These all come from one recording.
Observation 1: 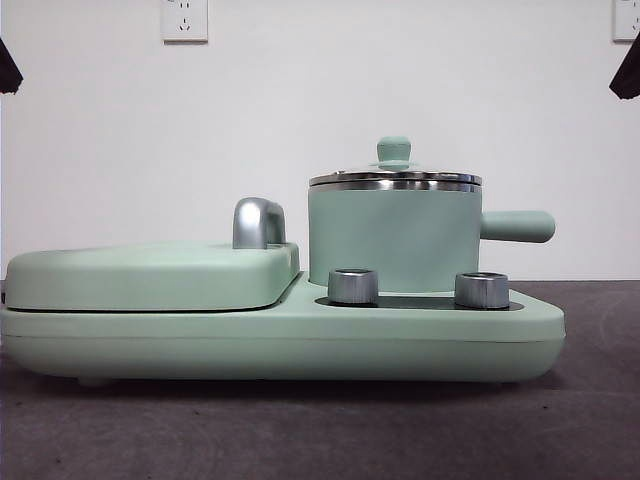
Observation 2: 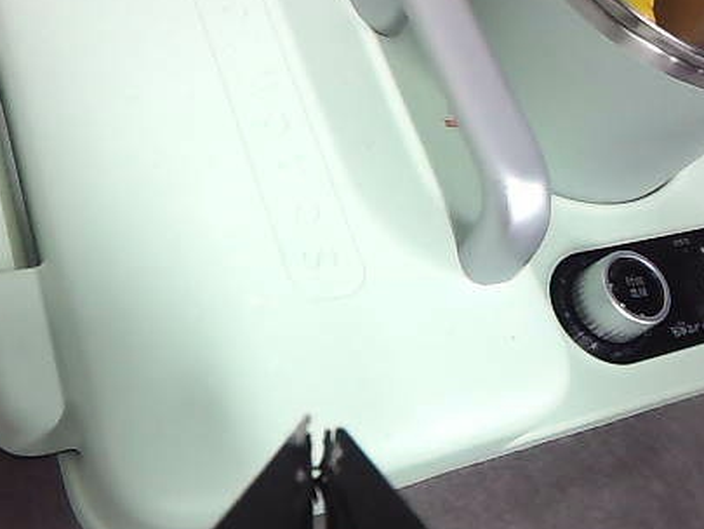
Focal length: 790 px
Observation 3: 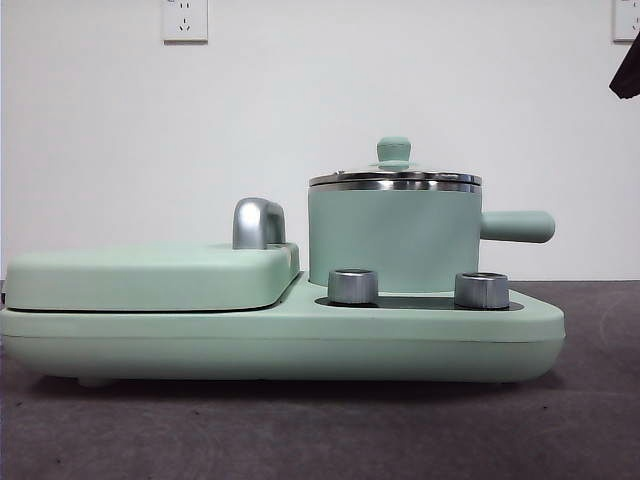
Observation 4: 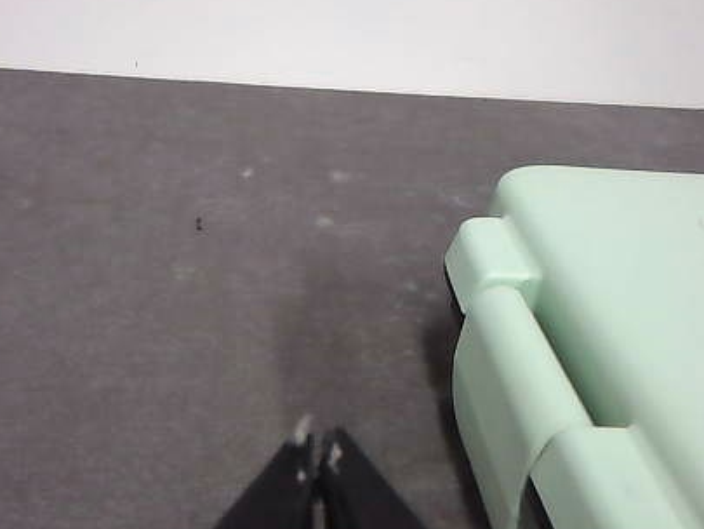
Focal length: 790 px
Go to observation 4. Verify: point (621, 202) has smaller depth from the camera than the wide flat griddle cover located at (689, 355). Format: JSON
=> {"estimate": false}
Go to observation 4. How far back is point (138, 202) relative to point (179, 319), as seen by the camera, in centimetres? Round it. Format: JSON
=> {"estimate_cm": 10}
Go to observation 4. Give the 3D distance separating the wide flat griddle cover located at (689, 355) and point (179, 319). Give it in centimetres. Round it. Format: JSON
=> {"estimate_cm": 23}
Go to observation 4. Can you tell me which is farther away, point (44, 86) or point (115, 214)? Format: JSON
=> {"estimate": "point (44, 86)"}
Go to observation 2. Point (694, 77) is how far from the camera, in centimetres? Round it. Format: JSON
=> {"estimate_cm": 29}
